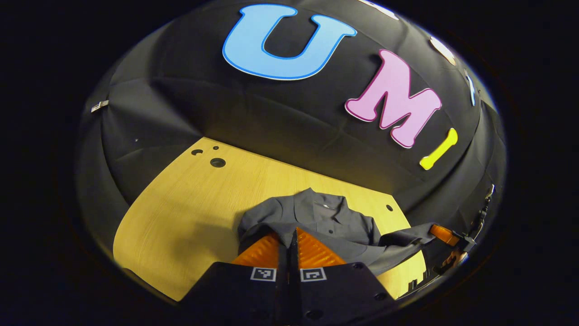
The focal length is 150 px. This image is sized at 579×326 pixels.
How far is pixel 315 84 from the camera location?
0.331 m

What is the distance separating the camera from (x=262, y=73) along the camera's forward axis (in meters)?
0.300

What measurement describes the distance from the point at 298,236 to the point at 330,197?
16.75 inches

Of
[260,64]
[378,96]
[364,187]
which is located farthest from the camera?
[364,187]

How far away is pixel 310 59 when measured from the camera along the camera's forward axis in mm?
270

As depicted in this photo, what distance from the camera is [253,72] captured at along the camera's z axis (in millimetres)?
298

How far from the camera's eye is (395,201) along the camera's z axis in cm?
68.3

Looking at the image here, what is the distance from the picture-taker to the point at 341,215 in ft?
1.495

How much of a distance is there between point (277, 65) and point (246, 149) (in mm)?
370

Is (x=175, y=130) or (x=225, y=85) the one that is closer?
(x=225, y=85)

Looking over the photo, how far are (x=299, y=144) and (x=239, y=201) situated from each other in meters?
0.294

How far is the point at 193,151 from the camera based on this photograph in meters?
0.463

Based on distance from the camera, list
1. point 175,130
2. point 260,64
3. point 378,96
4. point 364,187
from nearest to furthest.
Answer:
point 260,64, point 378,96, point 175,130, point 364,187

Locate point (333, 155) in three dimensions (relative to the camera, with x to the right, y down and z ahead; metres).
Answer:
(0.170, -0.051, 0.527)

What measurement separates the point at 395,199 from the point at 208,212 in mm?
994

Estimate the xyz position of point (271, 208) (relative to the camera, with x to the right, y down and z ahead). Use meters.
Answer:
(-0.048, 0.131, 0.391)

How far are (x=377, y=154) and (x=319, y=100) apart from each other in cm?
32.9

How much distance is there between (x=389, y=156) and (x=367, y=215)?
0.288 metres

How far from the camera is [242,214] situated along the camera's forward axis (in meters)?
0.343

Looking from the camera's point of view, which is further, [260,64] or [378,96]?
[378,96]

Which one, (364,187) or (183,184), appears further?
(364,187)

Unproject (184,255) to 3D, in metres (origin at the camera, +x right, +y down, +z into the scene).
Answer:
(-0.217, 0.206, 0.186)

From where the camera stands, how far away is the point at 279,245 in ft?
0.332
